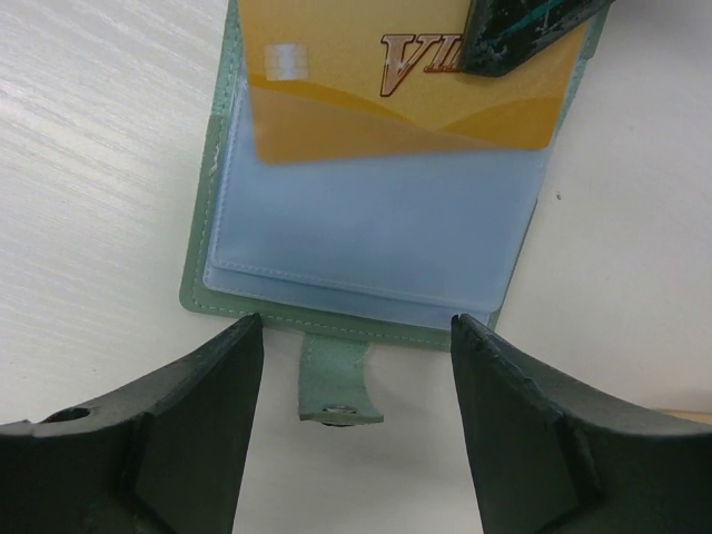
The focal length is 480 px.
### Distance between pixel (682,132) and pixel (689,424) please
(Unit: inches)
roughly 5.3 inches

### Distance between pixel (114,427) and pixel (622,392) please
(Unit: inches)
roughly 7.6 inches

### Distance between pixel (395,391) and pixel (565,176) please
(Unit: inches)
roughly 3.7 inches

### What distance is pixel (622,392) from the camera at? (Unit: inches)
roughly 7.6 inches

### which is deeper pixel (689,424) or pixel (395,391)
pixel (395,391)

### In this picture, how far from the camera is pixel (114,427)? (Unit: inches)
roughly 2.5 inches

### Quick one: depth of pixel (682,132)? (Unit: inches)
roughly 6.4 inches

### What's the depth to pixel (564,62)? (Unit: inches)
roughly 5.0 inches

